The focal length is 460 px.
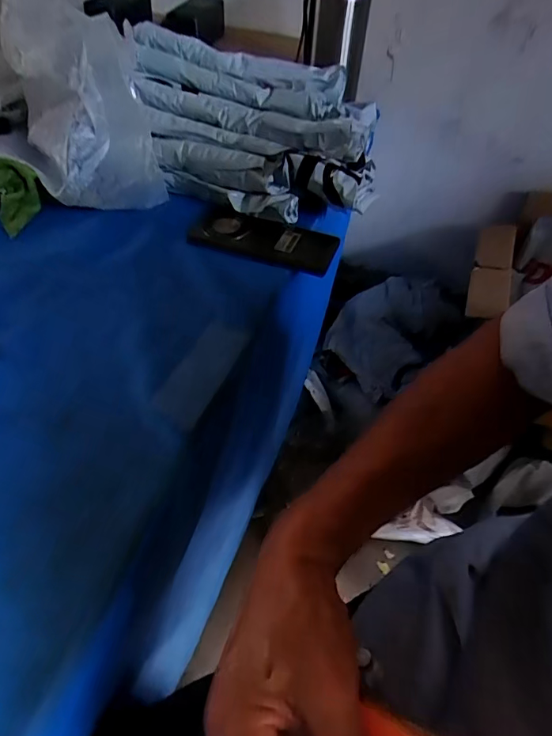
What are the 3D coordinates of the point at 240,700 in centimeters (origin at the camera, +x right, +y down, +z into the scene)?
(-1.7, 15.3, 21.0)

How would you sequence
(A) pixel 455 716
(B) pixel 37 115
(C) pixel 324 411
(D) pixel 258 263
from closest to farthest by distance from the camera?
(A) pixel 455 716
(D) pixel 258 263
(B) pixel 37 115
(C) pixel 324 411

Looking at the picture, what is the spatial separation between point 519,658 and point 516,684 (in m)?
0.014

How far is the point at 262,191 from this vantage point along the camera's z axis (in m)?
0.521

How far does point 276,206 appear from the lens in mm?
534

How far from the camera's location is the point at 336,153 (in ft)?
1.664

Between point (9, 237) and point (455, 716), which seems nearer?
point (455, 716)

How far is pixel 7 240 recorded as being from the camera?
511 millimetres

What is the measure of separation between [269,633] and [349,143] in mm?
468

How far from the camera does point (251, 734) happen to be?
204 mm

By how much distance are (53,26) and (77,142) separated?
132 millimetres

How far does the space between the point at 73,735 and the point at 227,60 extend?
663 mm

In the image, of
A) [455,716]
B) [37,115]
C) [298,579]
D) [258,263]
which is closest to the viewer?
[298,579]

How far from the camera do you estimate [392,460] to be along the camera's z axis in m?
0.292

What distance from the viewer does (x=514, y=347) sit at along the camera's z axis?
0.296 meters

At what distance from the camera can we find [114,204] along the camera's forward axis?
1.734ft

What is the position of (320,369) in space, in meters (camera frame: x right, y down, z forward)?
(0.101, 0.003, 1.035)

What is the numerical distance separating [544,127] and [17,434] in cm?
87.3

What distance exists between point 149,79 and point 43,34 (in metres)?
0.119

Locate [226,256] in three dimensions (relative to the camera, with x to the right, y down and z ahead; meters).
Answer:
(-0.054, -0.122, 0.503)

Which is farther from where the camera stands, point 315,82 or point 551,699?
point 315,82

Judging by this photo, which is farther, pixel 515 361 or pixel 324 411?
pixel 324 411

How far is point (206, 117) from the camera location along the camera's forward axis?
54.9 centimetres
